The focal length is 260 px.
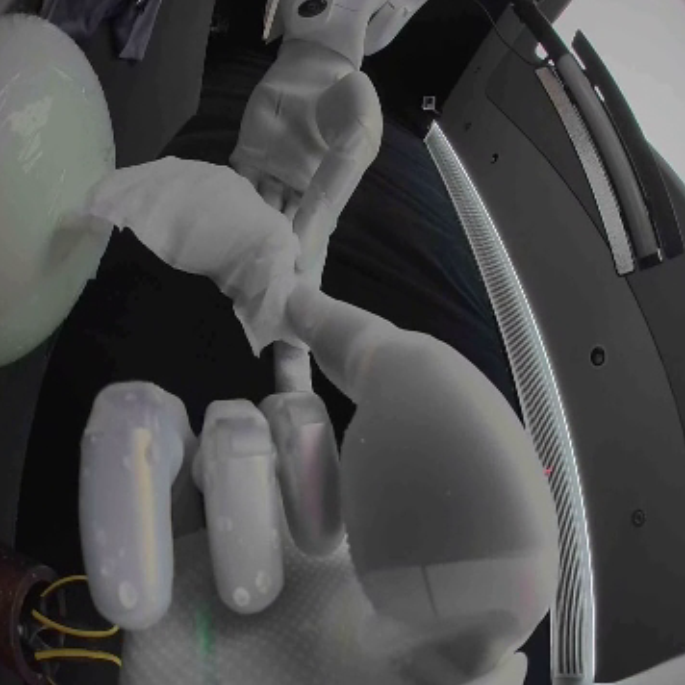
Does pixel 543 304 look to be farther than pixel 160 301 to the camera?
Yes

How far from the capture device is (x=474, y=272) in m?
1.634

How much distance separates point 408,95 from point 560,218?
1.817 meters

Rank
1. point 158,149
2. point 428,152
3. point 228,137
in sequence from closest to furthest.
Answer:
point 158,149, point 228,137, point 428,152

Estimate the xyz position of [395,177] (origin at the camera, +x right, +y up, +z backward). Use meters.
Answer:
(0.344, 0.872, -1.575)

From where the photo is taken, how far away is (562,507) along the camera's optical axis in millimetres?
931

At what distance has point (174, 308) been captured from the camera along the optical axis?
579 millimetres

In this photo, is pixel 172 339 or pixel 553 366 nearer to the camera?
pixel 172 339

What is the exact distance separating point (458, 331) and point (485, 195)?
1.139 meters

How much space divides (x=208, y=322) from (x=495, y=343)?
1498 mm

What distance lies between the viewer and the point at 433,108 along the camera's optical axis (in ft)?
7.398

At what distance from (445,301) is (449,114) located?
6.667ft

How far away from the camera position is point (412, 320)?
3.452 ft

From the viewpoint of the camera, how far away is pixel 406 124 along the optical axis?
92.39 inches

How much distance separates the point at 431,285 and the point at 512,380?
2.350 ft

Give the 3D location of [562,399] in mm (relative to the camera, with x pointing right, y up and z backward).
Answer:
(1186, -213, -1079)

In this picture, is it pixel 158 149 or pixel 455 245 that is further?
pixel 455 245

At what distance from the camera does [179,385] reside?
51.4cm

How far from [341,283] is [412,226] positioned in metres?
0.729

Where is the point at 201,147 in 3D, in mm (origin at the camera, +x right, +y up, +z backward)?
(-586, 671, -892)

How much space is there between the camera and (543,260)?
1.274 meters

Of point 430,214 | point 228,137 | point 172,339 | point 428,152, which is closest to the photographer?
point 172,339

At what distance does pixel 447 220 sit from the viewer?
174.8 centimetres
